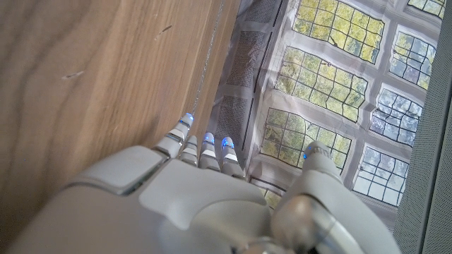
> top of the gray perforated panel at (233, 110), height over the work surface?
Approx. 0.120 metres
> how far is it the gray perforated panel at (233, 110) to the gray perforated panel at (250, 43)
Approx. 0.243 metres
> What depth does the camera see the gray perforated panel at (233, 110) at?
Approx. 0.591 metres
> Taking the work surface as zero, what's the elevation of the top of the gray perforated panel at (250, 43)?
Approx. 0.106 metres
